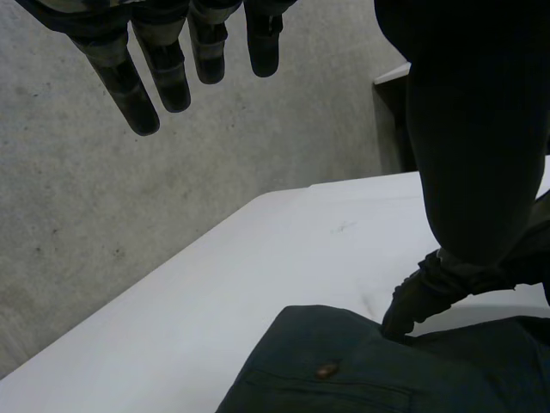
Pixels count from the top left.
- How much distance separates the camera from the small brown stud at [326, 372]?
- ~29.6 cm
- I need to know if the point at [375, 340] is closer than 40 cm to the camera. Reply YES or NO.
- YES
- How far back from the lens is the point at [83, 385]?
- ~42.7 cm
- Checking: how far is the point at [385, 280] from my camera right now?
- ~40.7 cm
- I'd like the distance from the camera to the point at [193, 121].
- ~83.1 cm
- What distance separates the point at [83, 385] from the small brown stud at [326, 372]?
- ~32.8 cm
